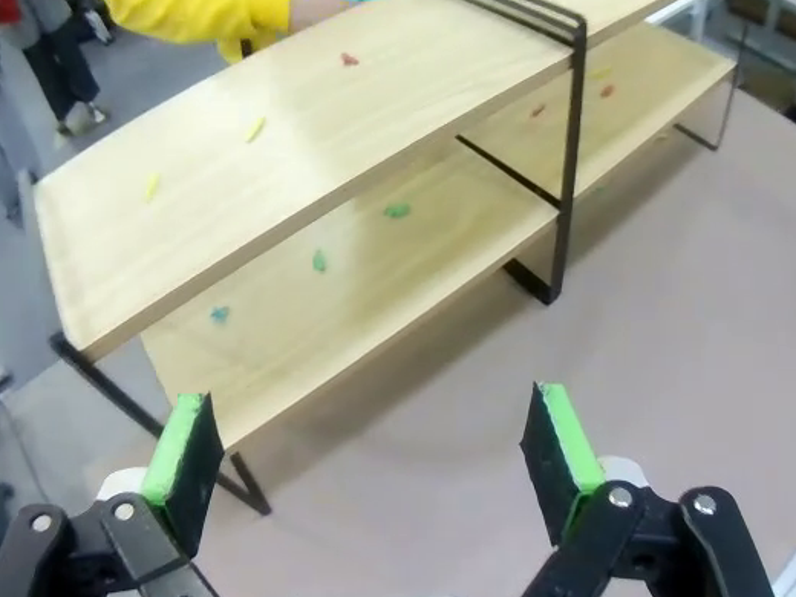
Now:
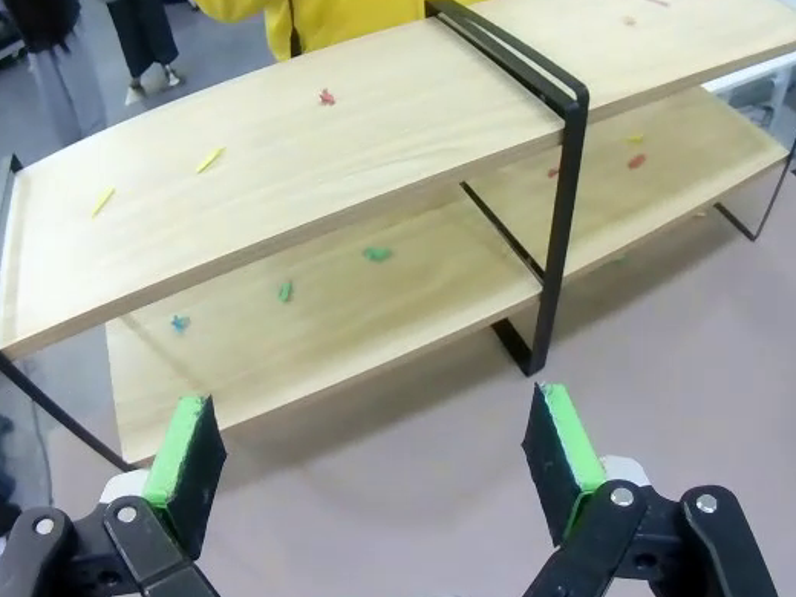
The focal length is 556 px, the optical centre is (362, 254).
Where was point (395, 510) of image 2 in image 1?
[463, 454]
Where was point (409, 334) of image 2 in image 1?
[451, 275]
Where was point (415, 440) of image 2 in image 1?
[462, 385]
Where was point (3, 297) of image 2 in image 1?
[66, 301]
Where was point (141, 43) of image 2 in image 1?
[61, 85]
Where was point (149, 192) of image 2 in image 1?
[198, 169]
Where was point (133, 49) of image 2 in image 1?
[55, 92]
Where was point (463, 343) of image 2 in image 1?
[480, 288]
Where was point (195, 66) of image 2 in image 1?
[116, 100]
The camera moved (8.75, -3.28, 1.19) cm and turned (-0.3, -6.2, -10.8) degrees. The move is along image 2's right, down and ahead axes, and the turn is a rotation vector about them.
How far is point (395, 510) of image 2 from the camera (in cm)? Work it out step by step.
In image 1: (463, 454)
Lens distortion: too large to triangulate
Depth ≈ 52.0 cm
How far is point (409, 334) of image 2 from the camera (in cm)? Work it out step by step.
In image 1: (451, 275)
Lens distortion: small
Corrected for the turn = (451, 275) rotated by (0.3, 6.2, 10.8) degrees = (508, 295)
Parallax in x = 508 − 409 = 99 px
Pixels from centre = 508 − 362 = 146 px
Depth = (focal length × move right − pixels from centre × move ahead) ÷ parallax = (556 × 8.75 − 146 × 1.19) ÷ 99 = (4865 − 173.74) ÷ 99 = 4691.26 ÷ 99 = 47.4 cm
